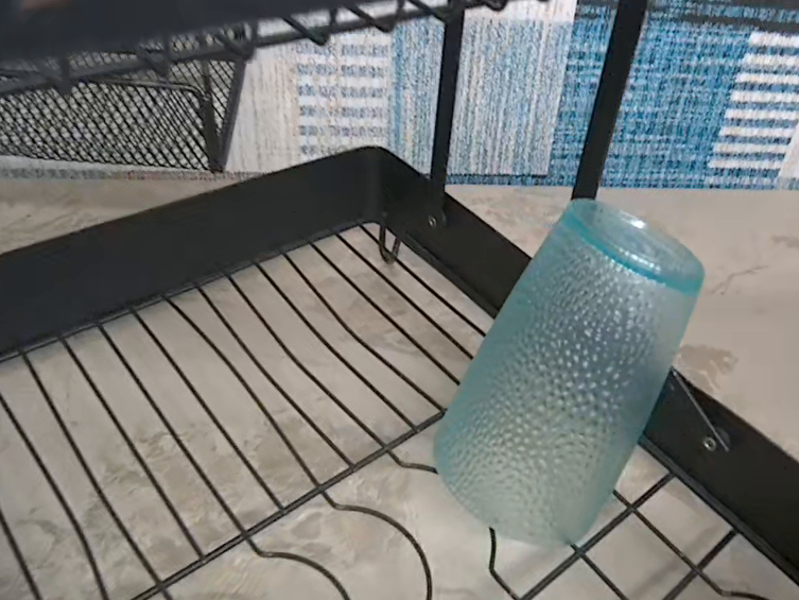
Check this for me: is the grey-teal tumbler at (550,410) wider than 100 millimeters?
no
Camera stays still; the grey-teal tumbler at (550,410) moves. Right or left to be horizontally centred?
left
